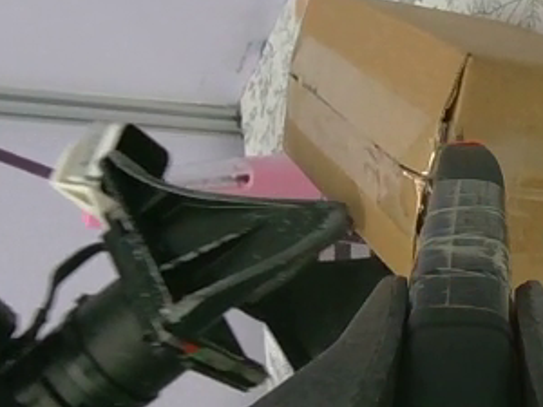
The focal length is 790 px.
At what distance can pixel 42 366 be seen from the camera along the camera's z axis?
398 mm

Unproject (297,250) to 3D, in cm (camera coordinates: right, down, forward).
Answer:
(1.2, 2.0, 33.7)

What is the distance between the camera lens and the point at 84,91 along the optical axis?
106.2cm

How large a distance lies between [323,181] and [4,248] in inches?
26.81

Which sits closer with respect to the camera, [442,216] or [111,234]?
[442,216]

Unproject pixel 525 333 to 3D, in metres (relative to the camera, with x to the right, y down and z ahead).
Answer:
(0.037, 0.020, 0.112)

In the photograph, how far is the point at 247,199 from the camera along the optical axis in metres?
0.358

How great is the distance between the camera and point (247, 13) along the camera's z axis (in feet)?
3.094

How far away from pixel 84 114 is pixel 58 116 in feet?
0.095

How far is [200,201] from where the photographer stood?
1.205 ft

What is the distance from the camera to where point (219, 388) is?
37.93 inches

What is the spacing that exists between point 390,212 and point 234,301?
0.076 m

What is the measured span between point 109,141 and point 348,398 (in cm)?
35.6

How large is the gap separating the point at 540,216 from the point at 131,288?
181mm

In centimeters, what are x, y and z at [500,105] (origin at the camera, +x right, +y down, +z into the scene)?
(8.2, -3.6, 27.4)

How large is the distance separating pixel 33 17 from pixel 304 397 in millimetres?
907

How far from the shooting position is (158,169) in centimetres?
46.7

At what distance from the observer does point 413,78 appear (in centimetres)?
29.4

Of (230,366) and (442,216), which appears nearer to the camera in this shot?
(442,216)

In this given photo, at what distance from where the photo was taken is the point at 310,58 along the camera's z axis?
40.3 centimetres
